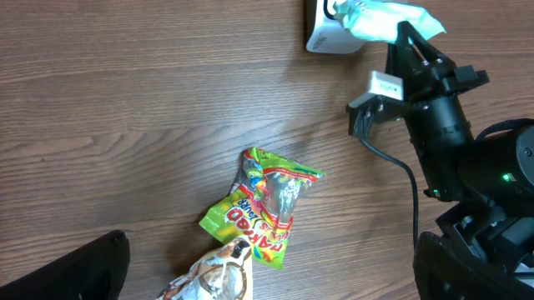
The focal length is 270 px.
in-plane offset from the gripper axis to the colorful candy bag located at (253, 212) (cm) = 2.1 left and 16.5 down
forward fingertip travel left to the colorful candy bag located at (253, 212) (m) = 0.222
